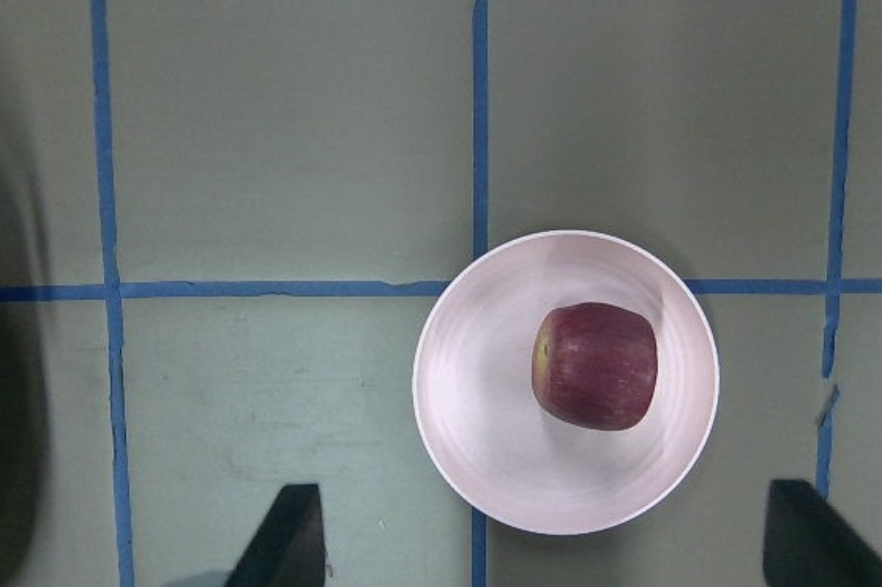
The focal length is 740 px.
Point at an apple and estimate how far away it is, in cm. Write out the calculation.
Pixel: (598, 363)
Opposite edges: (582, 428), (606, 304)
Apparent size = √((606 - 582)² + (428 - 304)²) = 126 px
Actual size ≈ 7.4 cm
Depth = focal length · actual size / apparent size = 740 · 7.4 / 126 = 43.5 cm
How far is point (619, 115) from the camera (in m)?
0.481
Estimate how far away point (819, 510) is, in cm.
12.9
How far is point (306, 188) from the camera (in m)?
0.478
